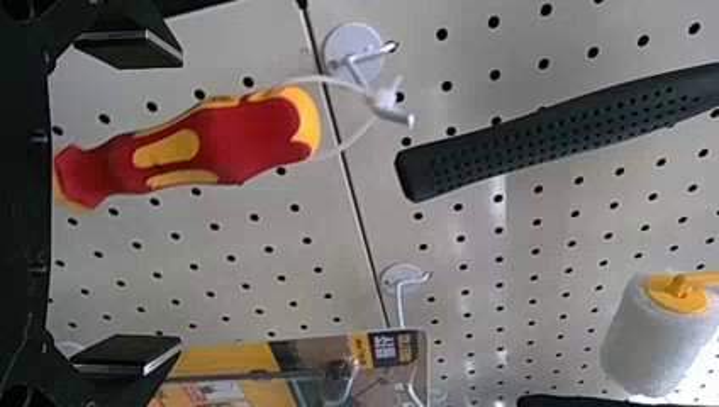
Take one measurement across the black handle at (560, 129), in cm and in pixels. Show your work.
Real size ≈ 2.2 cm
Edges: (553, 105), (568, 155)
Apparent size = √((568 - 553)² + (155 - 105)²) = 52 px
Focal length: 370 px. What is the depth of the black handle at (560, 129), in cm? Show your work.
Distance = focal length × real size / apparent size = 370 × 2.2 / 52 = 15.7 cm
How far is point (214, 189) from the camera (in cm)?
24.1
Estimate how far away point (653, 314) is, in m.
0.193
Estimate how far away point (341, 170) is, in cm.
24.3
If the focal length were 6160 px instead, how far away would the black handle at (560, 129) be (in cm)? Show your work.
Distance = focal length × real size / apparent size = 6160 × 2.2 / 52 = 260.6 cm
